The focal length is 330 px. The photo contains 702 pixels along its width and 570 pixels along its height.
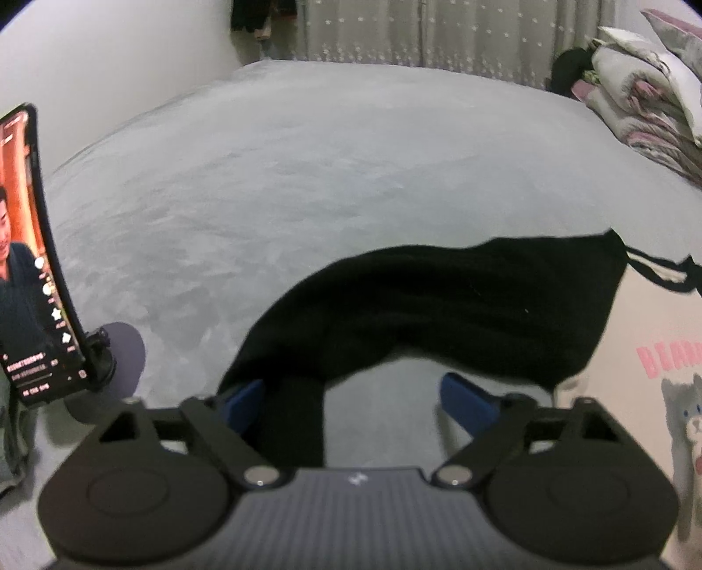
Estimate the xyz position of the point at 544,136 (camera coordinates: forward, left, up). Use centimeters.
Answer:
(51.4, -37.0, 32.6)

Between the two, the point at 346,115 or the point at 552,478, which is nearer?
the point at 552,478

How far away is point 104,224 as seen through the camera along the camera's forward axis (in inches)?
12.59

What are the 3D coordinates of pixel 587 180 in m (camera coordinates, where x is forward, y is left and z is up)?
(0.387, -0.352, 0.183)

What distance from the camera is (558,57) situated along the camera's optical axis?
1223 mm

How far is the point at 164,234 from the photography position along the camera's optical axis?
292 mm

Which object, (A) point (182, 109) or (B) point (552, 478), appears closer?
(B) point (552, 478)

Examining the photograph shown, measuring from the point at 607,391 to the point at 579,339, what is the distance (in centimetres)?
4.3

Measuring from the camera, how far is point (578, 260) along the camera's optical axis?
0.25 m

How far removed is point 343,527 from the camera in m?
0.05

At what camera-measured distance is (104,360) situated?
183 mm

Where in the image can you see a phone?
(31, 259)

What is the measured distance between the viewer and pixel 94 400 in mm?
169

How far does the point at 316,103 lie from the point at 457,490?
73.4cm

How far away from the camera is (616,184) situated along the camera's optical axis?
0.40 meters

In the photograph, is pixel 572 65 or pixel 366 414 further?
pixel 572 65

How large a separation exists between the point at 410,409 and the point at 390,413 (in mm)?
11

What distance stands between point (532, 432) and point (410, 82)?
39.94 inches
